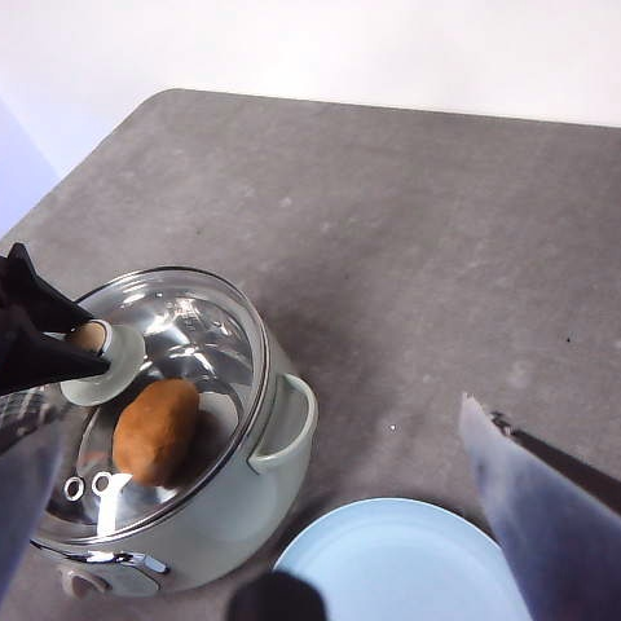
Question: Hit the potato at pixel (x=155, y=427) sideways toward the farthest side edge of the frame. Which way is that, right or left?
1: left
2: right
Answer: 2

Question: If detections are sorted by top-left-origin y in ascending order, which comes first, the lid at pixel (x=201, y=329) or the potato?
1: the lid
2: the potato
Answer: 1

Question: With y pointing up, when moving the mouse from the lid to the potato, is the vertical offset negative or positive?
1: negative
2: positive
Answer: 1

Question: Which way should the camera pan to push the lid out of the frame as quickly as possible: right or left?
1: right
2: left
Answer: 1

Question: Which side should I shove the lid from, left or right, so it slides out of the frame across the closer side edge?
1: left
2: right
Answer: 2

